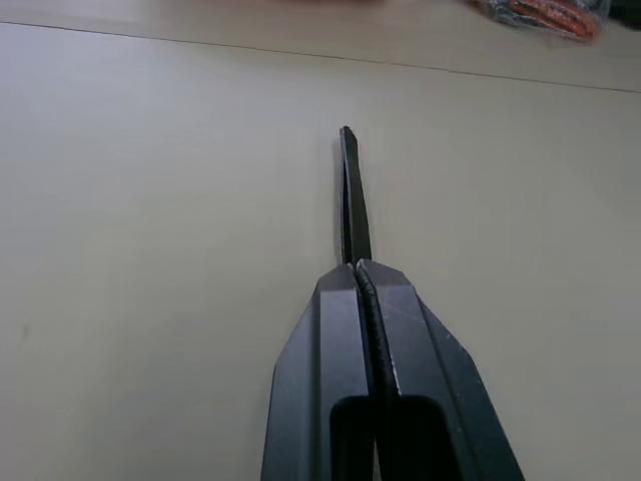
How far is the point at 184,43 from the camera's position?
176 mm

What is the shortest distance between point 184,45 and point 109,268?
0.120 metres

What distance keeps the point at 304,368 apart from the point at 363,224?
0.059 meters

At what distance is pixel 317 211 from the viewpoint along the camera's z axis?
0.120m

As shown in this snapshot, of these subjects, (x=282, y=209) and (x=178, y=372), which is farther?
(x=282, y=209)

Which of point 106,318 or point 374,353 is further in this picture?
point 106,318

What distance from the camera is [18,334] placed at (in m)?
0.088

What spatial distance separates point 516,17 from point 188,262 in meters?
0.294

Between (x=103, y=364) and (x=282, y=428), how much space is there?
2.02 inches

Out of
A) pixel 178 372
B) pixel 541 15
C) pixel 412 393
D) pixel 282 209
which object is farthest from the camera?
pixel 541 15

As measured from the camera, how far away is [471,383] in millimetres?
62

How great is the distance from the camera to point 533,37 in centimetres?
26.6

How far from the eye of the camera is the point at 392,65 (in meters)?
0.198

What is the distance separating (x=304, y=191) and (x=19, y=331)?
0.081 meters

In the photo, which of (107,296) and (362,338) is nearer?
(362,338)

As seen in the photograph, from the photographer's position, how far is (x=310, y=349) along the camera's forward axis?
0.065 m

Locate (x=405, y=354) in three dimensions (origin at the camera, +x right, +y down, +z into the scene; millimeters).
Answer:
(14, 18, 64)

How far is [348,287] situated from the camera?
7.7 cm

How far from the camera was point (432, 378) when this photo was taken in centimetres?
6.1

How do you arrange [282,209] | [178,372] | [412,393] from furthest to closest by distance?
1. [282,209]
2. [178,372]
3. [412,393]

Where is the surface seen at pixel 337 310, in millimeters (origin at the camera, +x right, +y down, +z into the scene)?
(3, 13, 71)

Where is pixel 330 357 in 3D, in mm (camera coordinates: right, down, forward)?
(2, 19, 63)

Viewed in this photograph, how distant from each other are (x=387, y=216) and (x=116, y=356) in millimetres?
82
